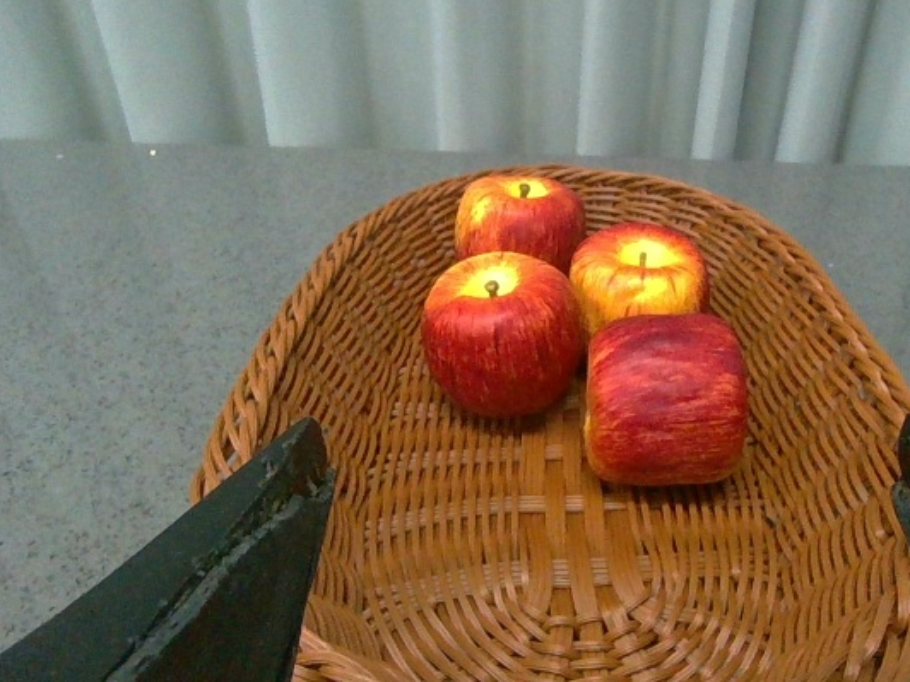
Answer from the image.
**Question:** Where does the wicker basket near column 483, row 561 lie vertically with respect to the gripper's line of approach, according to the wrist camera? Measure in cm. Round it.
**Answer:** Down: 14 centimetres.

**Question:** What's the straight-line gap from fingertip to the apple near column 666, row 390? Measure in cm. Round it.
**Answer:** Approximately 15 centimetres.

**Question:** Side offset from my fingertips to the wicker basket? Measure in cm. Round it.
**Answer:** Left: 3 centimetres.

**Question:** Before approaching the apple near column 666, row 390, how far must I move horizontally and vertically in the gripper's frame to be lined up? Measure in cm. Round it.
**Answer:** Right: 4 centimetres; down: 9 centimetres.

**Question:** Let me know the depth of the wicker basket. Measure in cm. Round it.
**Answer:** Approximately 25 centimetres.

